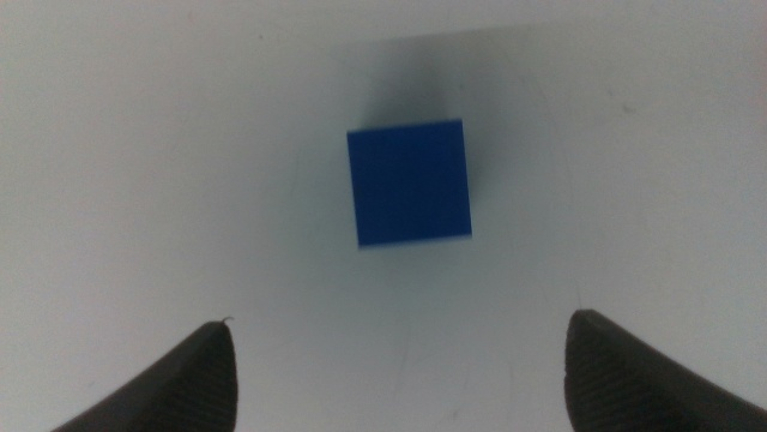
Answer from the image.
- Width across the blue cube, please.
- 4.8 cm.
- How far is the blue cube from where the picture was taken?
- 23.3 cm.
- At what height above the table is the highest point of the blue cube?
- 4.7 cm.
